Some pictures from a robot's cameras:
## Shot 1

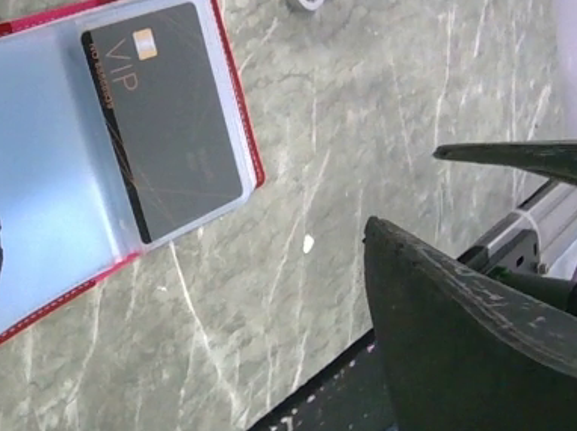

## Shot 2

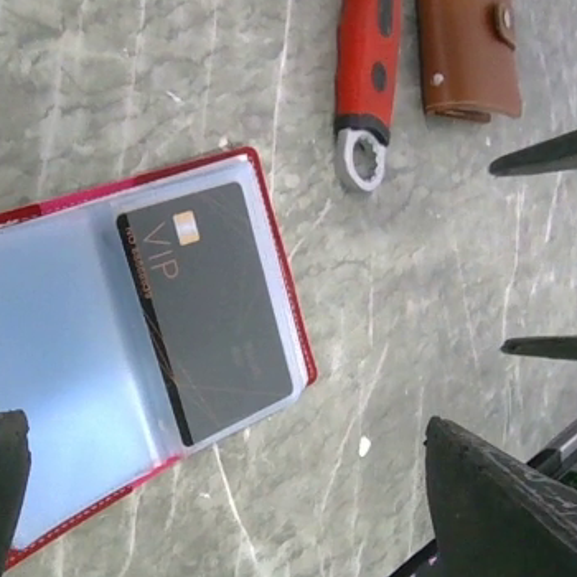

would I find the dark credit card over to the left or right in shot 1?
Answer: Left
